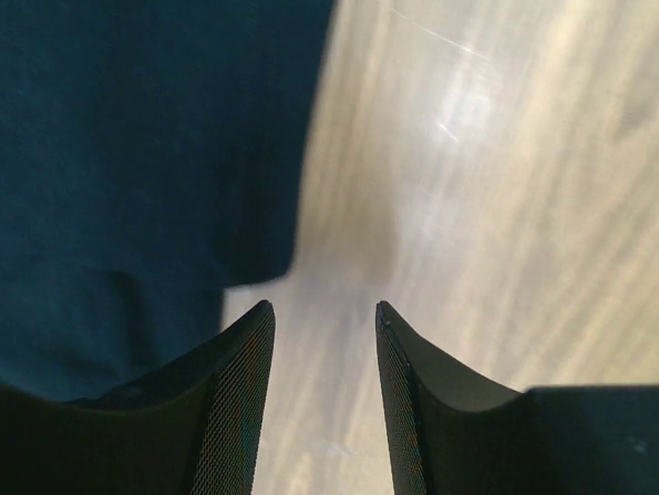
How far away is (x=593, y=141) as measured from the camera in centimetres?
13.4

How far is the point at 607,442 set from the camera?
3.0cm

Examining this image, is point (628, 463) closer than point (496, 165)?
Yes

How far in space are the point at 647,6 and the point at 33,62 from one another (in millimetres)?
175

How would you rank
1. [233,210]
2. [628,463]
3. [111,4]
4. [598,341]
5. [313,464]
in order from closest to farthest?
[628,463], [111,4], [233,210], [598,341], [313,464]

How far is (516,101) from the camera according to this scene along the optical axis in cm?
13.0

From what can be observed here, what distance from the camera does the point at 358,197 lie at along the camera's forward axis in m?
0.146

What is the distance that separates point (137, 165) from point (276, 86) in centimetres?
5.2

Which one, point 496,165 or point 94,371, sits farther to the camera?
point 94,371

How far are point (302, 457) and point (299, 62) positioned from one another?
17.5 centimetres

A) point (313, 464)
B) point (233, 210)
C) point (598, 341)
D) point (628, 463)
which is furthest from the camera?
point (313, 464)

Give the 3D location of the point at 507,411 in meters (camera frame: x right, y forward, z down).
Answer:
(0.016, 0.037, 0.014)

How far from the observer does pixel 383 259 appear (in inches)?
6.17

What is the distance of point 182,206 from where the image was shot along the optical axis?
0.148 metres

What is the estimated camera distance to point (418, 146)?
138mm

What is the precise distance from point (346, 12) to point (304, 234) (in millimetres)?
70

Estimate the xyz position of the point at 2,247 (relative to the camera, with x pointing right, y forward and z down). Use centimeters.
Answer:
(-11.6, 15.6, 0.0)

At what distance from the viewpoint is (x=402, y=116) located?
0.134 meters

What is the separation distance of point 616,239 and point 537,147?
0.154 ft

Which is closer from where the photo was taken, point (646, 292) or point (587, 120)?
point (587, 120)

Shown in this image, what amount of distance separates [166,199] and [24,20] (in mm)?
61

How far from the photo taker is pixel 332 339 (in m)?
0.174

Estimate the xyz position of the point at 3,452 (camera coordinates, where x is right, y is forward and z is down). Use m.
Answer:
(-0.026, 0.035, 0.017)
